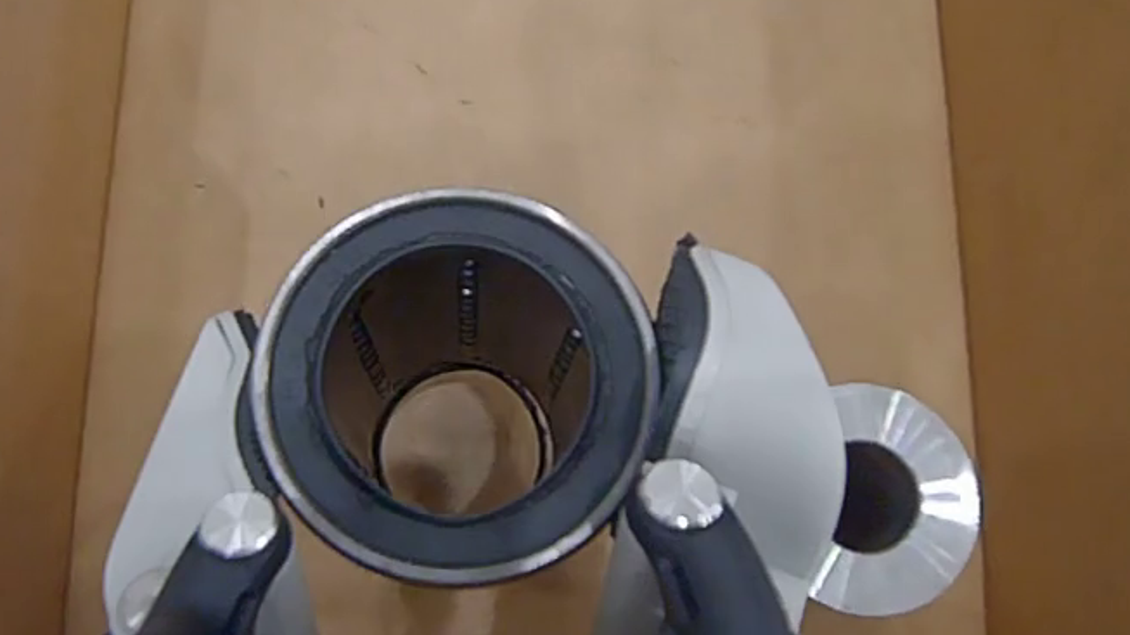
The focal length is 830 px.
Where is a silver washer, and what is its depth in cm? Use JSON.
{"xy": [931, 495], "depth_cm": 13.4}
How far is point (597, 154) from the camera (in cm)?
19.9
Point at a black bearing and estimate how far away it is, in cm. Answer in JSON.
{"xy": [307, 402], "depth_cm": 10.4}
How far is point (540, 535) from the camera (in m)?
0.10
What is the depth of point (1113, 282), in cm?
15.2
